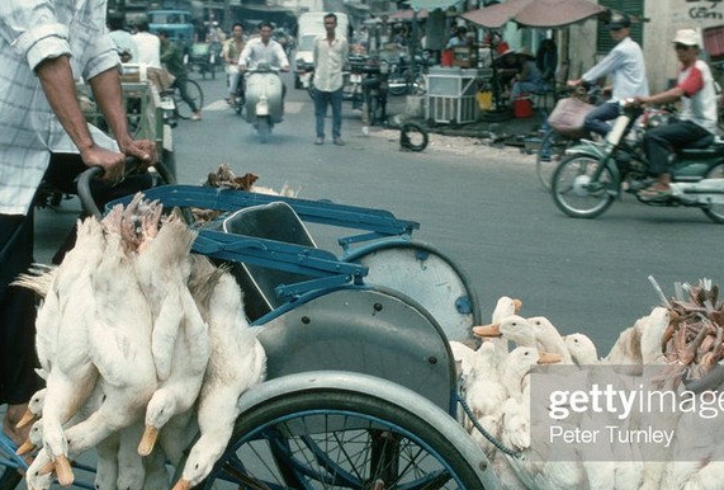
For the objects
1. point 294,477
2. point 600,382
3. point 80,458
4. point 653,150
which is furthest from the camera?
point 653,150

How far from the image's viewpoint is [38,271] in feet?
10.1

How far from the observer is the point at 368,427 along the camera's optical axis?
243cm

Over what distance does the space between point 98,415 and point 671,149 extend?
26.0 ft

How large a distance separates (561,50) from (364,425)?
53.1 ft

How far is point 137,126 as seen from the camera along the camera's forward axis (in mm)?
7744

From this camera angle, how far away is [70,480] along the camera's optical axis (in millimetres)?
2357

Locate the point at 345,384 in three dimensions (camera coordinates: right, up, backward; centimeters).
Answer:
(-3, -29, -235)

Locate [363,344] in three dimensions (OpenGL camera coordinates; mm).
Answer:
(3, -227, -2563)

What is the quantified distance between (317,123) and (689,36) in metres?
6.58

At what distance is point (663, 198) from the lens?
9.55m

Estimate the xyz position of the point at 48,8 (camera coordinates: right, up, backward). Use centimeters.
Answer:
(-83, 63, -298)

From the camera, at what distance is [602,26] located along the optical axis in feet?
54.7

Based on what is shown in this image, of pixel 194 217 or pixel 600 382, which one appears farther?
pixel 194 217

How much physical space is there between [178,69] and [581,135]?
14.2 m

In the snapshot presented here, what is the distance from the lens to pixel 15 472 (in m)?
3.15

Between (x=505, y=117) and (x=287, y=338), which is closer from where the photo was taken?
(x=287, y=338)

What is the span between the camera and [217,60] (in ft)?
132

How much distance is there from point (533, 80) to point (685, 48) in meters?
8.00

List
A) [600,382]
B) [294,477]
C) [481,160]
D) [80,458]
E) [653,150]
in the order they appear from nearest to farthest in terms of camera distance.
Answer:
[600,382] → [294,477] → [80,458] → [653,150] → [481,160]

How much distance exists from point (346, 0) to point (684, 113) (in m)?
58.9

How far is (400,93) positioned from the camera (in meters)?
19.1

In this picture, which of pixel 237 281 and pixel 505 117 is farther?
pixel 505 117
